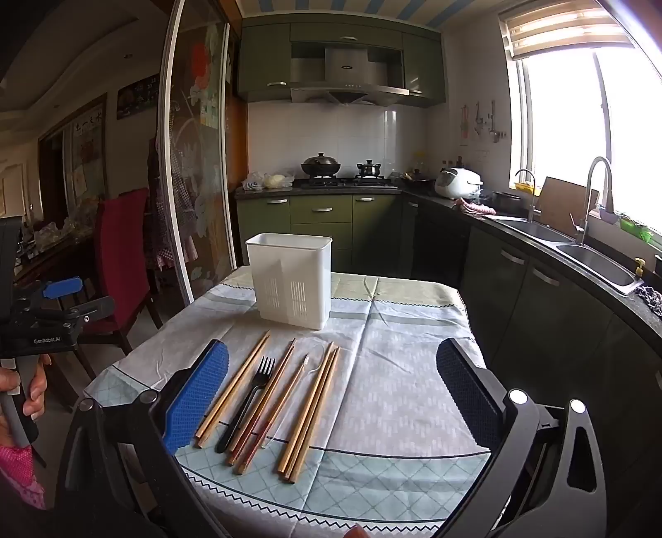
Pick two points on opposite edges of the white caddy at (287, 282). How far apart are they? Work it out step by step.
True size ≈ 16.6 cm
Opposite edges: (284, 323), (291, 234)
Size in pixels = √((291 − 284)² + (323 − 234)²) = 89 px
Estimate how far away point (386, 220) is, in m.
1.932
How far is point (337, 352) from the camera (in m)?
0.396
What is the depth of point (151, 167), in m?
1.002
